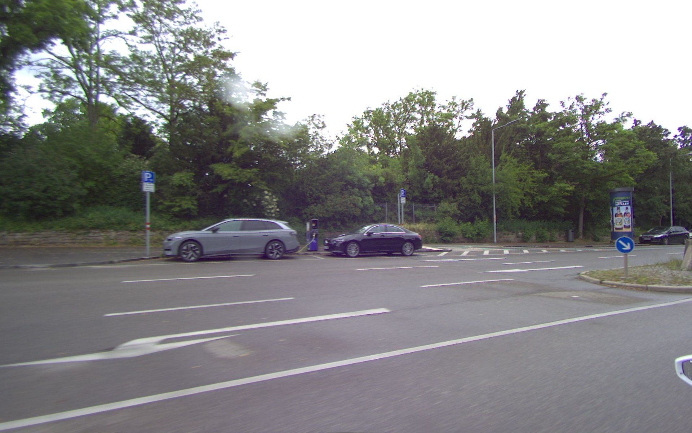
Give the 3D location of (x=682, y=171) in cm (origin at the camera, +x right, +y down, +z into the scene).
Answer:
(3402, -460, 3611)

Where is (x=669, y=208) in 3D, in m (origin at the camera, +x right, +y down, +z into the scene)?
(33.69, -1.11, 37.24)

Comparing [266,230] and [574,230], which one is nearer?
[266,230]

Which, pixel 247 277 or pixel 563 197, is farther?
pixel 563 197

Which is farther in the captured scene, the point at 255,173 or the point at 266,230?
the point at 255,173

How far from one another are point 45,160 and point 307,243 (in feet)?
41.2

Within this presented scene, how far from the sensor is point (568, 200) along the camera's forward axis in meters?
31.8

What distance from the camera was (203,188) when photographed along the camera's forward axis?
2105 centimetres

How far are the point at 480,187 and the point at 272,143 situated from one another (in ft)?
51.9

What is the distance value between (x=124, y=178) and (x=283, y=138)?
8778mm

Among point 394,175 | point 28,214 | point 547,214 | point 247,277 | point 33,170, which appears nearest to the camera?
point 247,277

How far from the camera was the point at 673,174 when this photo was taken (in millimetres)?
37383

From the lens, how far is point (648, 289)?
838 cm

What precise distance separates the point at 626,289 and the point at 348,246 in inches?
365

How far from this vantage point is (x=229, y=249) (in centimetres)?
1301

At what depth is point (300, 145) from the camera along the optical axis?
2166 centimetres

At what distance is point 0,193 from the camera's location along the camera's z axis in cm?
1541

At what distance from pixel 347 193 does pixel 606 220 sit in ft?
88.8

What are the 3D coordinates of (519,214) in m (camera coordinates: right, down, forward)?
(14.77, -0.36, 30.68)

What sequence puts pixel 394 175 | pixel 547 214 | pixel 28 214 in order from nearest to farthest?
1. pixel 28 214
2. pixel 394 175
3. pixel 547 214

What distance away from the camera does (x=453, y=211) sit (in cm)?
2746

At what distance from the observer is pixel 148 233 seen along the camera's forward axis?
57.6 ft

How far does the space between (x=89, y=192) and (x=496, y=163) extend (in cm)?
2587
